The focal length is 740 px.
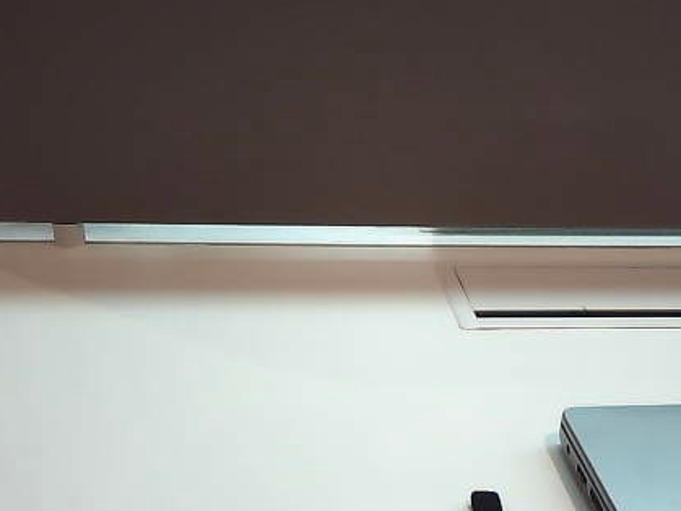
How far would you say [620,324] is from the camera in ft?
1.70

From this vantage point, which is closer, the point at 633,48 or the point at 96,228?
the point at 633,48

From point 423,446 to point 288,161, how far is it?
289 millimetres

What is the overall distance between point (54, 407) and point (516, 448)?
25.3 centimetres

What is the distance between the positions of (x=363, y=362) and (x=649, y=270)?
11.43 inches

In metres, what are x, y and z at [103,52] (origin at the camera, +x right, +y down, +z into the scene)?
(-0.168, -0.143, 0.553)

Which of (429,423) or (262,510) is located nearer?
(262,510)

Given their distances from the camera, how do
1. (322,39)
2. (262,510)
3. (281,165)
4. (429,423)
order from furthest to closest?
(281,165) → (322,39) → (429,423) → (262,510)

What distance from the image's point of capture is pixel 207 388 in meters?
0.43

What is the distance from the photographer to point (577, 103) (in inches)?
22.92

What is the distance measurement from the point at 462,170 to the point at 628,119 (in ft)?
0.45

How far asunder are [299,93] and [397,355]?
0.22m

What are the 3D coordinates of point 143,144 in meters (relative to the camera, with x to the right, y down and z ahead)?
(-0.150, -0.085, 0.587)

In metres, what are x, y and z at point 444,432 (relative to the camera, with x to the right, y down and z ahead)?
(0.057, 0.097, 0.397)

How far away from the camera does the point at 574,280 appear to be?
586 millimetres

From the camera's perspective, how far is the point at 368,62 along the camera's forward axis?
56.1 centimetres

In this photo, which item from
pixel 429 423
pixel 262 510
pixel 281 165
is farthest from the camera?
pixel 281 165

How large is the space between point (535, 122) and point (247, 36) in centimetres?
23.1

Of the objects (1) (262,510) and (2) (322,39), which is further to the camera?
(2) (322,39)

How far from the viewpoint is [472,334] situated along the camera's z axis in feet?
1.64

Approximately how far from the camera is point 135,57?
1.822ft

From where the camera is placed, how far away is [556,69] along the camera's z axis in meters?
0.57

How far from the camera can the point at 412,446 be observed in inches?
15.12
